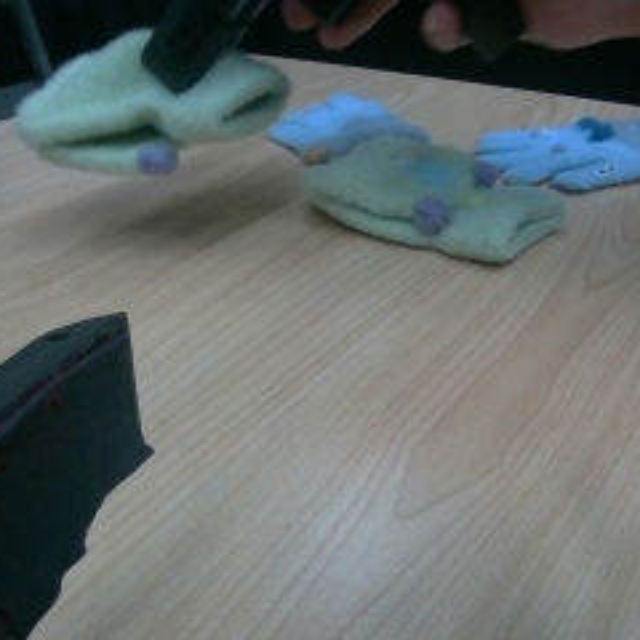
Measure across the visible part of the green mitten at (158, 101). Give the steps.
Physical size ~ 11.5 cm
Edges: (22, 101), (284, 101)
Size in the image = 284 - 22 = 262 px
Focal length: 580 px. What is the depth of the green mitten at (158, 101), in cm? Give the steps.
Distance from the camera = focal length * physical size / size in the image = 580 * 11.5 / 262 = 25.5 cm
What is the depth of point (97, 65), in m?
0.250
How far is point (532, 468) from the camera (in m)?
0.161
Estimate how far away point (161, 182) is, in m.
0.343
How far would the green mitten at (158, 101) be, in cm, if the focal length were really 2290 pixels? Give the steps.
Distance from the camera = focal length * physical size / size in the image = 2290 * 11.5 / 262 = 100.5 cm
